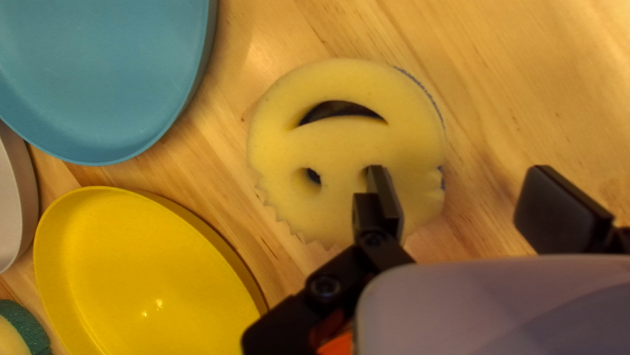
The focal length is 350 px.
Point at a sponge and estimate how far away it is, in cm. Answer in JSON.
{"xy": [311, 158], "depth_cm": 18.0}
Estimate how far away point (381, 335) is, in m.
0.066
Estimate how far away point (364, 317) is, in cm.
7.0
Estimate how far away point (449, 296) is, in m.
0.070
